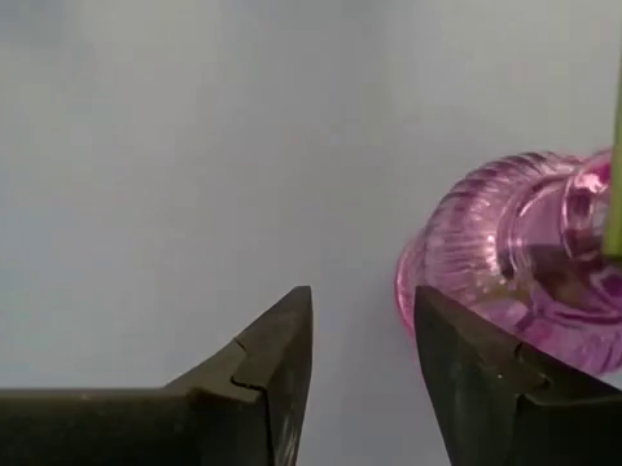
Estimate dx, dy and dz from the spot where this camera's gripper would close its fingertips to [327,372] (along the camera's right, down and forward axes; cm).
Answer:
(-0.7, 4.3, 7.7)

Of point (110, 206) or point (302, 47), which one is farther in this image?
point (302, 47)

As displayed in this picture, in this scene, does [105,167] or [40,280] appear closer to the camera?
[40,280]

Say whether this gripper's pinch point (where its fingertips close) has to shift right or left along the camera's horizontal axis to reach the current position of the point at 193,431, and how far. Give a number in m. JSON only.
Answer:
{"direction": "left", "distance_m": 0.024}

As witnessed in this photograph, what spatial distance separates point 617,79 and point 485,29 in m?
0.098

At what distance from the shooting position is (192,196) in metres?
0.243

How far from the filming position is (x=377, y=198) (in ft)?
0.766

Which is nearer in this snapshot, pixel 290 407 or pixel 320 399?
pixel 290 407

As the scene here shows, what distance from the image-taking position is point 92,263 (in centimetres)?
22.3

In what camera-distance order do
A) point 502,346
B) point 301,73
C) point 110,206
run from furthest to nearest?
point 301,73 → point 110,206 → point 502,346

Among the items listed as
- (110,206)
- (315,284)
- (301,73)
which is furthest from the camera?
(301,73)

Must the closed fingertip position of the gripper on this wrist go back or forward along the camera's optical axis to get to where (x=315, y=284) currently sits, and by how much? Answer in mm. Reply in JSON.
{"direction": "forward", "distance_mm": 100}

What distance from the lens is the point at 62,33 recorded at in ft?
1.106

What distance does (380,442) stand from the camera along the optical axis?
0.556 ft

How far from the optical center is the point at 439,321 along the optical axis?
8.4 cm

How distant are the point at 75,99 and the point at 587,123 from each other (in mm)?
341

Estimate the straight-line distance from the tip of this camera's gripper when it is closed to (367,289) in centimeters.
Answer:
9.8

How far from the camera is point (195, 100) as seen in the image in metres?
0.286

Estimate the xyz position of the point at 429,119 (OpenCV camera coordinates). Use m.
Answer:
(0.076, -0.072, 0.263)

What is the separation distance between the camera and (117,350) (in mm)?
197

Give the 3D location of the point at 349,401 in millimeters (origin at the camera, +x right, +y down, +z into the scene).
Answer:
(16, 73, 178)

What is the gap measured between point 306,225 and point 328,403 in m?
0.091

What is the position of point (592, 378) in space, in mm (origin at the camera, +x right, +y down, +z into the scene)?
(42, 22, 60)

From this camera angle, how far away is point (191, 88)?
0.293m

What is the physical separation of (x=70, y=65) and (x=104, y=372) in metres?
0.241

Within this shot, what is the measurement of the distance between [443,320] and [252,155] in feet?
0.640

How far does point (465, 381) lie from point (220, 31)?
1.070 ft
